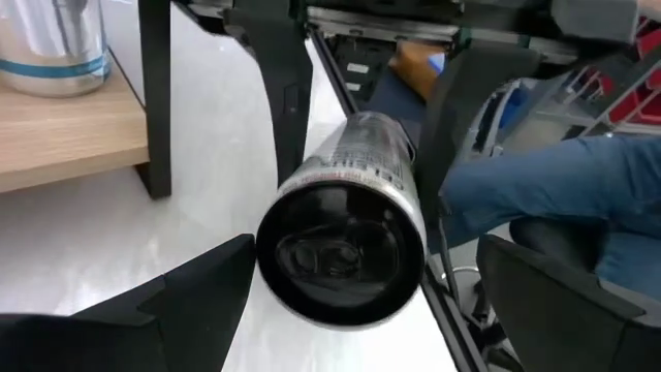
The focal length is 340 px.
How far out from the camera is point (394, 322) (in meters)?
0.20

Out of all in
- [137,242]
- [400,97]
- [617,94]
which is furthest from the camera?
[617,94]

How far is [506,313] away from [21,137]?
21.4 cm

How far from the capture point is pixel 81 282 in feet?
0.53

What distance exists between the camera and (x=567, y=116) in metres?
1.61

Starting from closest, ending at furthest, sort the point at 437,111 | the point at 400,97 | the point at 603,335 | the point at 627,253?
the point at 603,335 → the point at 437,111 → the point at 627,253 → the point at 400,97

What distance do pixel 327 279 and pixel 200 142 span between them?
0.605ft

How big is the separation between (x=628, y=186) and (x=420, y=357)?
1.916ft

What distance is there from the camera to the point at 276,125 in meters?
0.14

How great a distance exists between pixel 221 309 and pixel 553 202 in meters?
0.68

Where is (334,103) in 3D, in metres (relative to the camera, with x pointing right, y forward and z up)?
(0.001, 0.344, 0.088)

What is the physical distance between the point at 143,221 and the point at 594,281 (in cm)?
20.6

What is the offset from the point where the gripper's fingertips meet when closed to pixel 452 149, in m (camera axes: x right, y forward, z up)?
(0.038, 0.026, 0.035)

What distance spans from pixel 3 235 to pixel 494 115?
1121mm

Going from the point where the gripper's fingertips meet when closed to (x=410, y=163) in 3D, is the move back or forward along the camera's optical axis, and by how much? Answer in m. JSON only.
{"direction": "forward", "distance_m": 0.038}

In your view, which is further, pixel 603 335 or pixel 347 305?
pixel 347 305

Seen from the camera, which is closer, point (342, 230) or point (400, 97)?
point (342, 230)

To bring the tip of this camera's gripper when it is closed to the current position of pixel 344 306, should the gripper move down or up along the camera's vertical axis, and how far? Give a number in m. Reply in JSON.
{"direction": "down", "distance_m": 0.019}

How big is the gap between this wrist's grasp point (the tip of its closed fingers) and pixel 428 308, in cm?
13.0

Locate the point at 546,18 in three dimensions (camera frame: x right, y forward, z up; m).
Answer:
(0.082, 0.127, 0.066)

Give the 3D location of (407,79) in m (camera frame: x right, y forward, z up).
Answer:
(0.218, 0.983, 0.325)

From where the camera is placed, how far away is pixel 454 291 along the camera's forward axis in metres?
0.23

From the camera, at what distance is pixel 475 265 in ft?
4.19

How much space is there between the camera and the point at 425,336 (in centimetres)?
20.0

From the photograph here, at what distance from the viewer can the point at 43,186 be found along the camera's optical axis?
18.6 centimetres

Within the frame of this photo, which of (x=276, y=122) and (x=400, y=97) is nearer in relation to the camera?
(x=276, y=122)

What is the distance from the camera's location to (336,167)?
10.2 centimetres
